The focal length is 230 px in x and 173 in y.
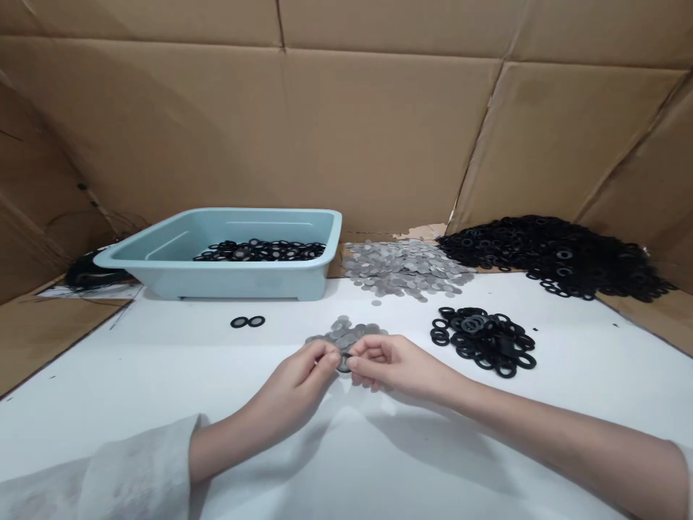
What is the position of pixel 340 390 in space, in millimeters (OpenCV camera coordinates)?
(-5, 192, 262)

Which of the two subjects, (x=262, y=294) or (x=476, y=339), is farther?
(x=262, y=294)

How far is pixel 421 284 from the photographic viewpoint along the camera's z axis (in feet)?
1.399

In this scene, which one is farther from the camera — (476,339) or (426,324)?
(426,324)

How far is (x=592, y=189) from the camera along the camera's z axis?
0.503m

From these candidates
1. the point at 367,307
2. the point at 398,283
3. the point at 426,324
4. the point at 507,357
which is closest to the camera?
the point at 507,357

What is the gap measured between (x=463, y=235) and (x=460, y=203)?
0.339ft

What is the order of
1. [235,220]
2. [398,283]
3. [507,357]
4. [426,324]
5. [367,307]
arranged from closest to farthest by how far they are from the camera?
1. [507,357]
2. [426,324]
3. [367,307]
4. [398,283]
5. [235,220]

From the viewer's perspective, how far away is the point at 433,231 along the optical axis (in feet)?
2.125

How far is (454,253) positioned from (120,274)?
62.8 centimetres

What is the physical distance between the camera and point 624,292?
388 mm

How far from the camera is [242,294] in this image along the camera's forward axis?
39.9 centimetres

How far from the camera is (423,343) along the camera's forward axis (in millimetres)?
314

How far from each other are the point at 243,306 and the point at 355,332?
7.56 inches

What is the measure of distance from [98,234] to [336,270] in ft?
1.749

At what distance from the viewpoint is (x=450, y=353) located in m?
0.299

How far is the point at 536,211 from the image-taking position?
1.789 ft

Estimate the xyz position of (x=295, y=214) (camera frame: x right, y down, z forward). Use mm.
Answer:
(-107, -128, 496)

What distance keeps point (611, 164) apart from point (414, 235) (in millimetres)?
460

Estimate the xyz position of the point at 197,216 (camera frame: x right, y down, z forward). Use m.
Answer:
(-0.295, -0.115, 0.477)

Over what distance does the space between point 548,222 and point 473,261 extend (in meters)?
0.251

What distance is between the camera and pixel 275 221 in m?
0.508

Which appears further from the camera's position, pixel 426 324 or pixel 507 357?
pixel 426 324
